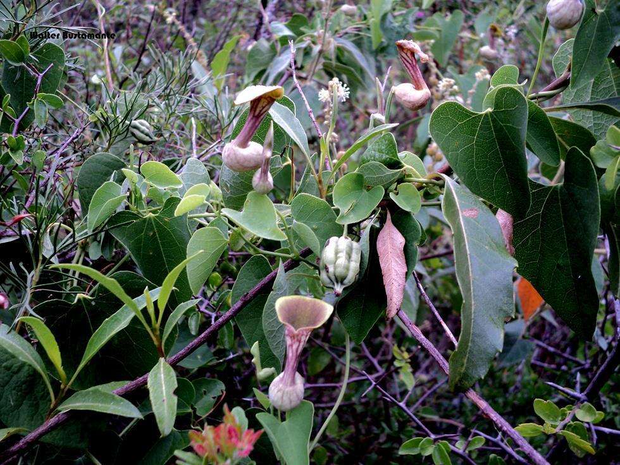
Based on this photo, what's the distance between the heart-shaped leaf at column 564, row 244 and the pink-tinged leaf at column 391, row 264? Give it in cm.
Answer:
6.7cm
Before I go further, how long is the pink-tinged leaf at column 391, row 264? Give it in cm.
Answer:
3.5cm
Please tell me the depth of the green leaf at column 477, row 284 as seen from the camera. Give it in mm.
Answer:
250mm
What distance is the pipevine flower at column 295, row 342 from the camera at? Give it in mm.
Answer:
243mm
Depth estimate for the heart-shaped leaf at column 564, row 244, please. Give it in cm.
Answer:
27.7cm
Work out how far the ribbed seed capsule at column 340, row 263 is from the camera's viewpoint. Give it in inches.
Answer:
10.2in
